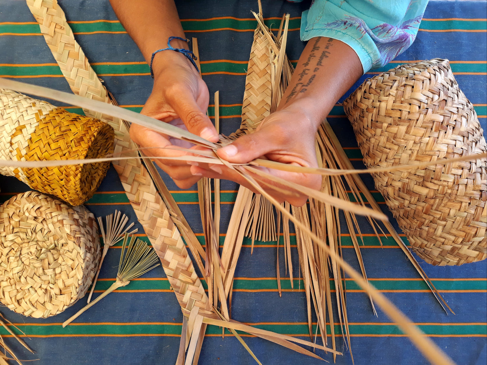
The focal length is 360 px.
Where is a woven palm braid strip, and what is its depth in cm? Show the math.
Pixel: (256, 85)
Opposite edges: (250, 132), (259, 27)
Size in pixels = √((259 − 250)² + (132 − 27)²) = 105 px
Real size ≈ 16.2 cm
Depth = focal length × real size ÷ size in pixels = 360 × 16.2 ÷ 105 = 55.5 cm
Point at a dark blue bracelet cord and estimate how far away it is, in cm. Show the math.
Pixel: (179, 50)
Opposite edges: (152, 55), (193, 53)
Size in pixels = √((193 − 152)² + (55 − 53)²) = 41 px
Real size ≈ 5.7 cm
Depth = focal length × real size ÷ size in pixels = 360 × 5.7 ÷ 41 = 50.0 cm
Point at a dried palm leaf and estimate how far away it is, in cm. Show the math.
Pixel: (126, 268)
Opposite edges: (65, 326), (149, 246)
Size in pixels = √((149 − 65)² + (326 − 246)²) = 116 px
Real size ≈ 17.6 cm
Depth = focal length × real size ÷ size in pixels = 360 × 17.6 ÷ 116 = 54.6 cm
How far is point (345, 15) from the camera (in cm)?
46.1
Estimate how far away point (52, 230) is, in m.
0.497
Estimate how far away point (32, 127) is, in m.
0.471
